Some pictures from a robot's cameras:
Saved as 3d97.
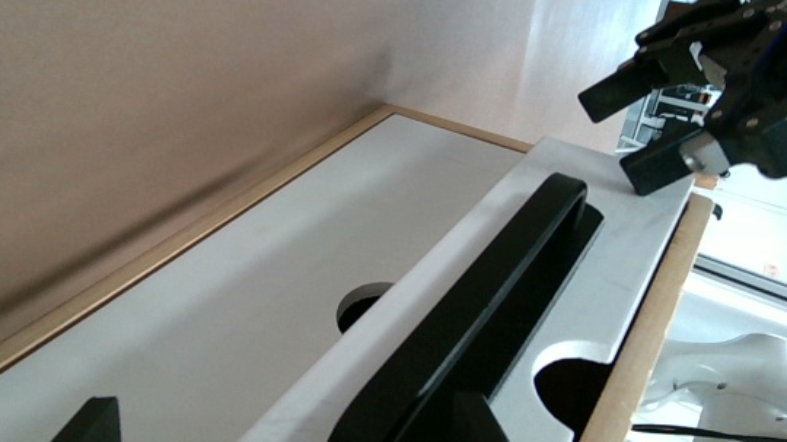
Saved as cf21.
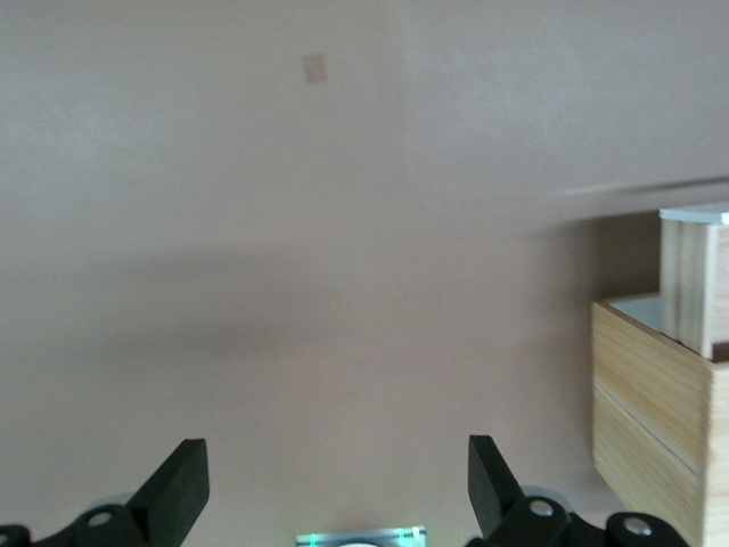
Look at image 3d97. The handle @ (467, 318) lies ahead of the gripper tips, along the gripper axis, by 26 millimeters.
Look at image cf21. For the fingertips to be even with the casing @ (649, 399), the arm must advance 303 millimeters.
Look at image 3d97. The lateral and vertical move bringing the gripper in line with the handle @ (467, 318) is 58 millimeters right and 18 millimeters up.
